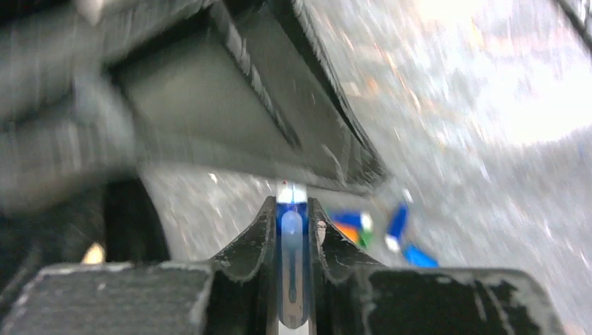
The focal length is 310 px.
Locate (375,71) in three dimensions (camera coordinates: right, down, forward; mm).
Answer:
(72, -87, 274)

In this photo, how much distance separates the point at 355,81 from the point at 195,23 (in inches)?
8.57

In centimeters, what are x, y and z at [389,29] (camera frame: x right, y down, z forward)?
(8.1, -11.9, 26.2)

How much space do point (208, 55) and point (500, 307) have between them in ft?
0.309

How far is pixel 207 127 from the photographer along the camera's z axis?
0.096 meters

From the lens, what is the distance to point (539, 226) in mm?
244

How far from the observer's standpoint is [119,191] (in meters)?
0.387

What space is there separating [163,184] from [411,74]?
336 millimetres

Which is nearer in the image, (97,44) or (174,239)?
(97,44)

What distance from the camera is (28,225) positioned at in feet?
0.972

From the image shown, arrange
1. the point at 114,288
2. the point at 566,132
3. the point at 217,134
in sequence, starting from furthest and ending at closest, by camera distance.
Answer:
the point at 566,132 → the point at 217,134 → the point at 114,288

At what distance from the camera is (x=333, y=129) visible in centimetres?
11.7

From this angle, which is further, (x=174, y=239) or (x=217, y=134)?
(x=174, y=239)

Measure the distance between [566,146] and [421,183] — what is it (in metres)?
0.107

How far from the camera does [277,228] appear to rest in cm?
11.2

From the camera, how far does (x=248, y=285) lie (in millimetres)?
45

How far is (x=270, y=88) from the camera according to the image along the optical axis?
0.347 ft

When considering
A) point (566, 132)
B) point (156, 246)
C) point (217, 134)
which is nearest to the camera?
point (217, 134)

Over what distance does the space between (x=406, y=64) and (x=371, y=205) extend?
0.134 metres

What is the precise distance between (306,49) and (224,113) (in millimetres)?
38

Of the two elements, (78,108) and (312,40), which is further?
(312,40)

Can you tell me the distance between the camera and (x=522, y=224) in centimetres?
24.9

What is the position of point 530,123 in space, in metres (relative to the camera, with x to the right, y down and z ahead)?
(0.182, -0.034, 0.234)
